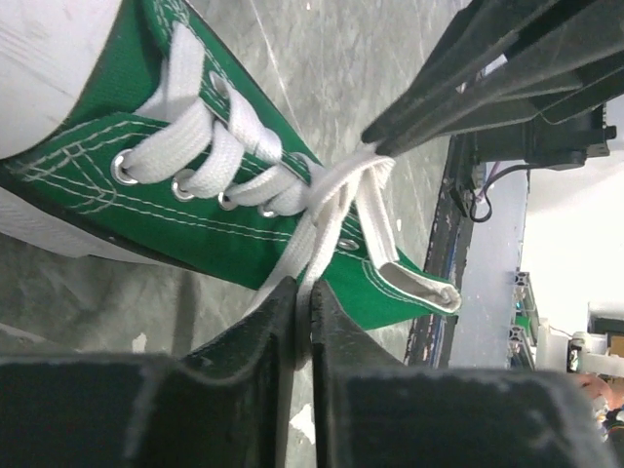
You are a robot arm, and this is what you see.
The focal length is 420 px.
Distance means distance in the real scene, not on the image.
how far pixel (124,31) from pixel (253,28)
About 11.2 centimetres apart.

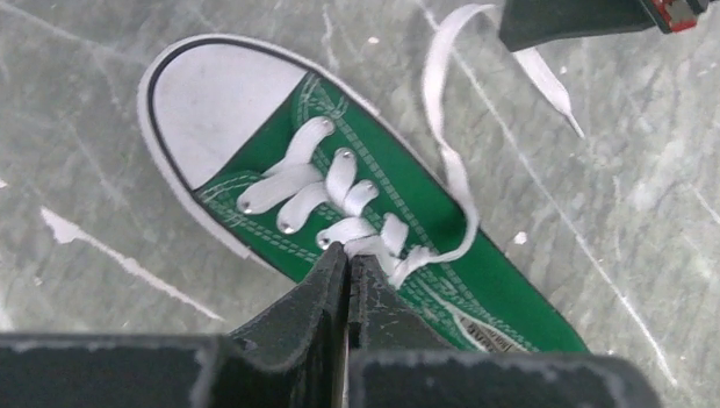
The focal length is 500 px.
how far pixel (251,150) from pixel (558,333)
About 15.8 centimetres apart.

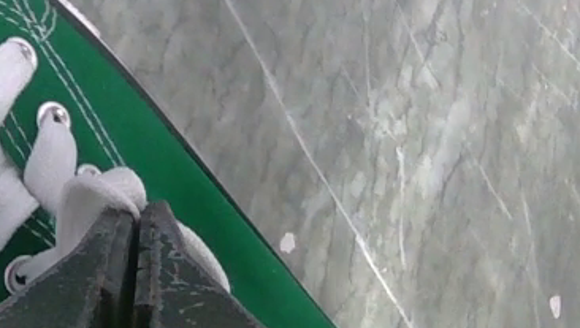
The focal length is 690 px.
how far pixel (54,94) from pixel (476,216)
About 20.7 centimetres apart.

